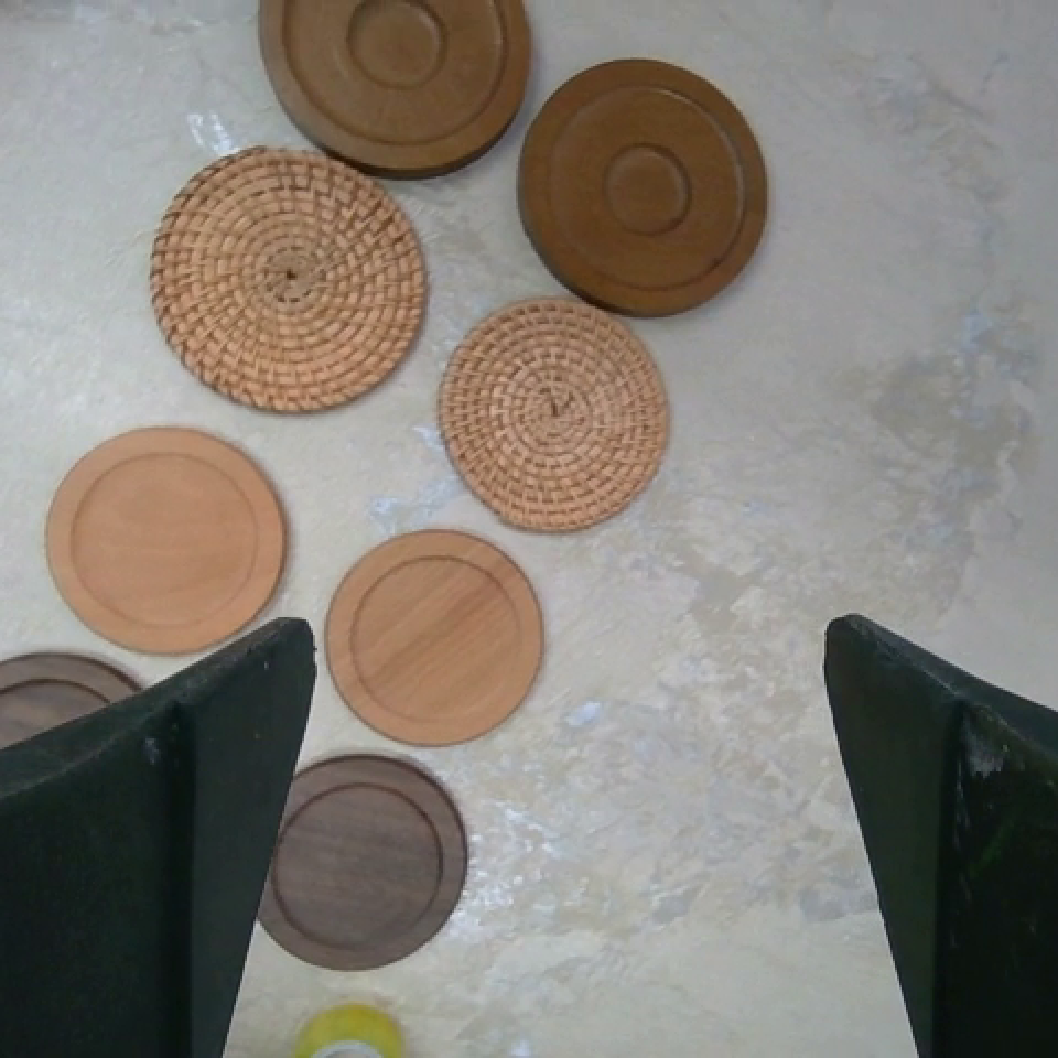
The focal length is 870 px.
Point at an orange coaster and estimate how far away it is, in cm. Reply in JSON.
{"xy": [166, 530], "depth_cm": 34.3}
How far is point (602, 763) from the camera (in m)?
0.38
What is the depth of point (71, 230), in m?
0.34
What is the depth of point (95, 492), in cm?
33.8
